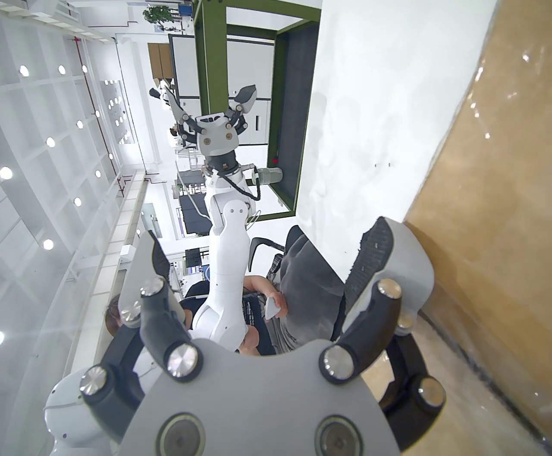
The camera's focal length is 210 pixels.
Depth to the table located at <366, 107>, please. 28.9 centimeters
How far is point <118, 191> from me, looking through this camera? 644.8 centimeters
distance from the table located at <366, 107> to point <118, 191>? 792.3 centimeters
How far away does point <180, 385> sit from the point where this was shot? 5.0 centimeters
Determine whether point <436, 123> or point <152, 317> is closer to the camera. point <152, 317>
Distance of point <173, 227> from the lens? 670.5 centimeters
